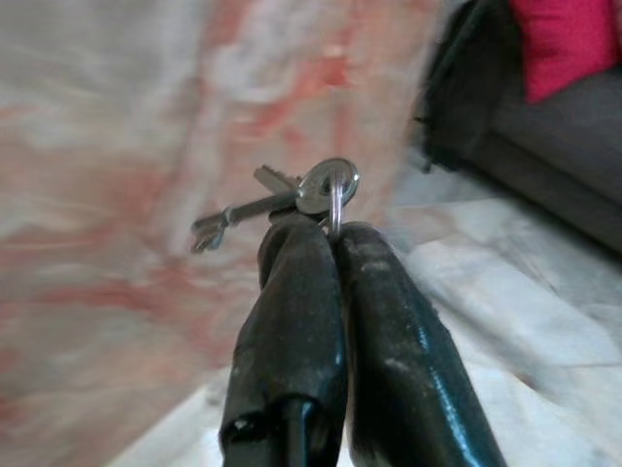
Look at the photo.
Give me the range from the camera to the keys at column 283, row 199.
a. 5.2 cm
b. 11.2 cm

b

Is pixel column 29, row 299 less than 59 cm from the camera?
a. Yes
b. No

a

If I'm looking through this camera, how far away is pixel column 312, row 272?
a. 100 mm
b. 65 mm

b

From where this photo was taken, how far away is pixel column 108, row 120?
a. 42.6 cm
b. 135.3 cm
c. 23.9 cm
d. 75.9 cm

c

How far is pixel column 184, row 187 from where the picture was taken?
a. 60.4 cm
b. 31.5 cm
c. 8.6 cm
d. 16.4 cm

b

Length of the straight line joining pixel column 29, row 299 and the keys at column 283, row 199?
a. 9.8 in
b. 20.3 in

a

